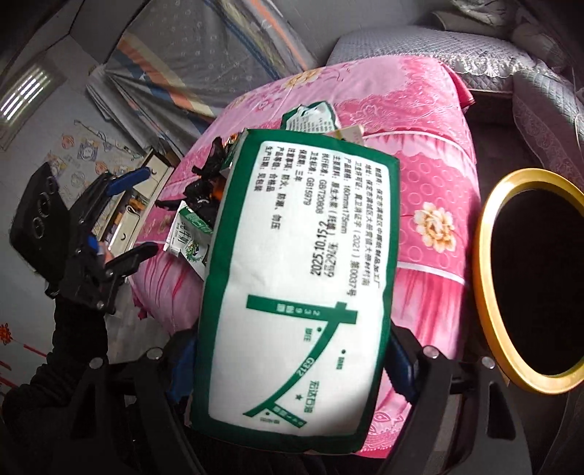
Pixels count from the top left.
Prompt: Pick the nearer of the pink flowered cloth at (431,121) and the green-and-white tissue pack at (296,289). Answer in a sentence.
Response: The pink flowered cloth at (431,121) and the green-and-white tissue pack at (296,289) differ in depth, and the closer of them is the green-and-white tissue pack.

Prompt: Using depth, how far is the point at (306,361) from the green-and-white tissue pack at (296,289)? Answer in a sentence.
Response: The Euclidean distance from the point at (306,361) to the green-and-white tissue pack at (296,289) measures 3.1 cm.

Prompt: The point at (323,178) or the point at (365,139), which one's closer? Answer in a sentence.
Response: Weighing the point at (365,139) against the point at (323,178) for camera distance, the nearer is the point at (323,178).

Prompt: Between the point at (245,179) and the pink flowered cloth at (431,121), what's the distance? Answer in a sentence.
Response: A straight line from the point at (245,179) to the pink flowered cloth at (431,121) would be 31.5 cm long.

Prompt: Tell me if the point at (104,205) is beyond 12 cm from the camera. Return a boolean.
Response: true

Prompt: How far into the scene is the point at (306,361), counting from the camera? Answer in a sentence.
Response: Looking through the camera, the point at (306,361) is about 8.3 cm away.

Prompt: Depth reading at the point at (245,179)? Answer in a sentence.
Response: The distance between the lens and the point at (245,179) is 9.8 cm.

